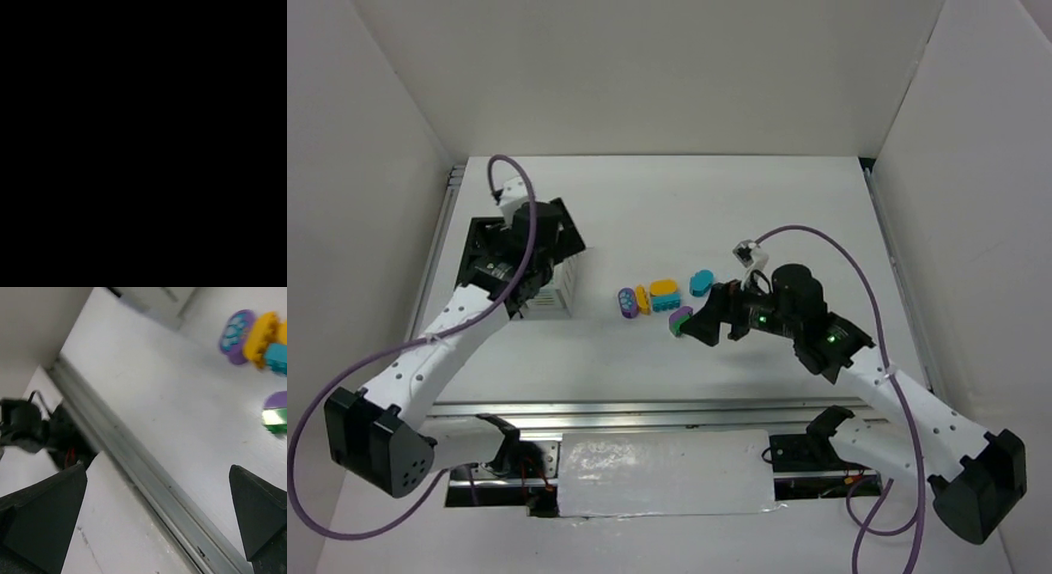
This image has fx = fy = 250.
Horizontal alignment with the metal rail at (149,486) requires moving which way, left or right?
Left, no doubt.
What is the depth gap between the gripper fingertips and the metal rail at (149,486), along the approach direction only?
Roughly 4.8 inches ahead of the tips.
